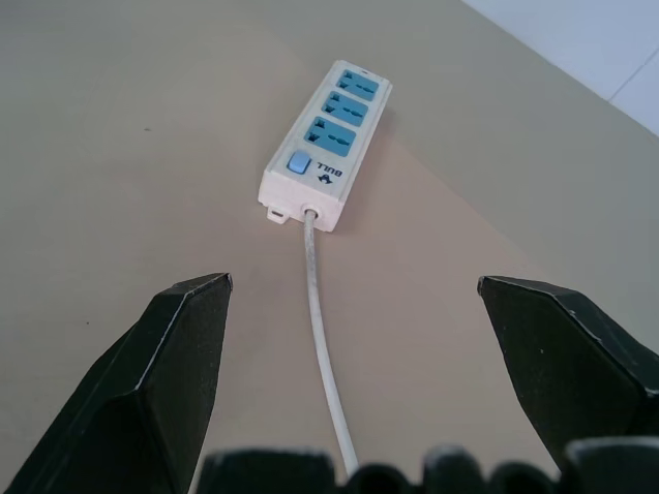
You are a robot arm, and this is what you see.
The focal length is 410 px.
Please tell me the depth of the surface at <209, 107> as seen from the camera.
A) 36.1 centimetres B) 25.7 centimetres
A) 36.1 centimetres

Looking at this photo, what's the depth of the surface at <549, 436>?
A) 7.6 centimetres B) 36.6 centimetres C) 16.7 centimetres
A) 7.6 centimetres

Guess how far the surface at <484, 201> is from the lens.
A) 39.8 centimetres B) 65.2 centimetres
A) 39.8 centimetres

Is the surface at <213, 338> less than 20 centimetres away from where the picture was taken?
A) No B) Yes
B) Yes

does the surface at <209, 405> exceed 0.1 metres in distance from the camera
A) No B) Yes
A) No

